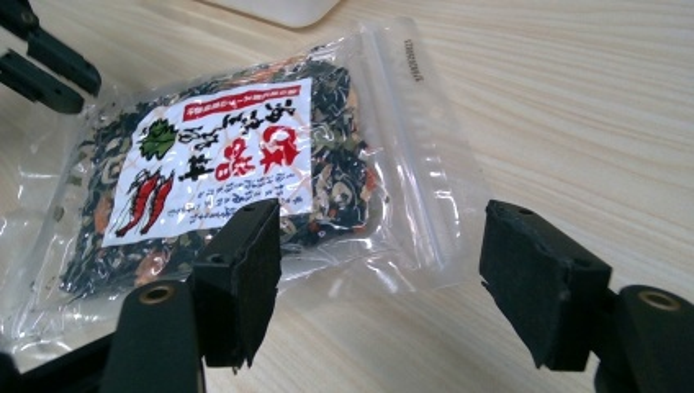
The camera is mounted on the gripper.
Of the two, the spot at (100, 169) and the spot at (467, 172), which is closest to the camera?
the spot at (467, 172)
depth from camera for the bag at (221, 164)
Write 'N/A' for anything that's not in the picture.
approximately 19.8 cm
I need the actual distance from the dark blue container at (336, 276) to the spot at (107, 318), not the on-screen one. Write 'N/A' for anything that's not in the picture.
N/A
